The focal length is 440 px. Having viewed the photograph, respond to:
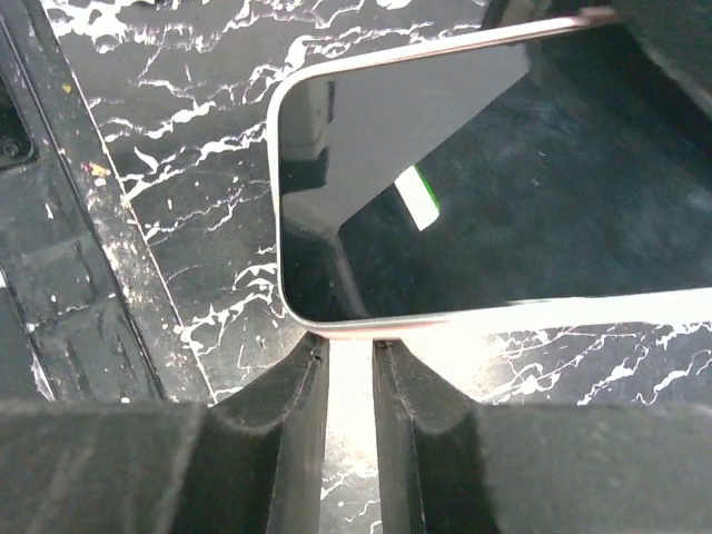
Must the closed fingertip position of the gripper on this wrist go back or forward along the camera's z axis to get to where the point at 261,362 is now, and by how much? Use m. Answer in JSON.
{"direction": "forward", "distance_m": 0.191}

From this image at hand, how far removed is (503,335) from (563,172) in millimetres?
321

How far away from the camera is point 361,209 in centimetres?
12.6

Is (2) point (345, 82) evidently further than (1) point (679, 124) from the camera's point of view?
Yes

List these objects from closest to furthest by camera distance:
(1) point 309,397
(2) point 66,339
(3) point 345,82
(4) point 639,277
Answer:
(1) point 309,397, (4) point 639,277, (3) point 345,82, (2) point 66,339

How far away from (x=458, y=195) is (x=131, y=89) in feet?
1.079

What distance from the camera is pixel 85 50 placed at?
13.18 inches

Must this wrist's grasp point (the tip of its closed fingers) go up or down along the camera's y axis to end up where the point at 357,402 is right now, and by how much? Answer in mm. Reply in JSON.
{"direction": "down", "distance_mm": 87}

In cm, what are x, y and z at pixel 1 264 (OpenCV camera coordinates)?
(-24.8, -0.5, 30.1)

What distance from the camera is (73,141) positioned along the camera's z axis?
1.071ft

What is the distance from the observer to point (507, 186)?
0.356 ft

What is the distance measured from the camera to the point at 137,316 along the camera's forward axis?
0.323m

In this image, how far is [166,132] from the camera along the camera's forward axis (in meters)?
0.344

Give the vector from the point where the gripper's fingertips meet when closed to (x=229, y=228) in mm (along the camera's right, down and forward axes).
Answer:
(-100, -54, 198)

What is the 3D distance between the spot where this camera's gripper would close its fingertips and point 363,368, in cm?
22.1

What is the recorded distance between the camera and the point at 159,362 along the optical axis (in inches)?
12.73

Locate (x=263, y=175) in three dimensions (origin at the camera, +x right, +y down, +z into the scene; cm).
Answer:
(-7.7, -8.0, 36.1)

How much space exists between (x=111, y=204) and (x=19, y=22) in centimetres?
15.4

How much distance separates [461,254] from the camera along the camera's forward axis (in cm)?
11.1

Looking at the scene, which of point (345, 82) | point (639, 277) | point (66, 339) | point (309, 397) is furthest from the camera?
point (66, 339)

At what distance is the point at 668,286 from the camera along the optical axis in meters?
0.103

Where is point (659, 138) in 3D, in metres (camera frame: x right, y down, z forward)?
(0.071, -0.031, 0.101)

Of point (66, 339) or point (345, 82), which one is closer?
point (345, 82)

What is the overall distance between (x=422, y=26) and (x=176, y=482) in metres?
0.477

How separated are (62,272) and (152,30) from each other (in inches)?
8.11

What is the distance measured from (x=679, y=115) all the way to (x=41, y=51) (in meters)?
0.410
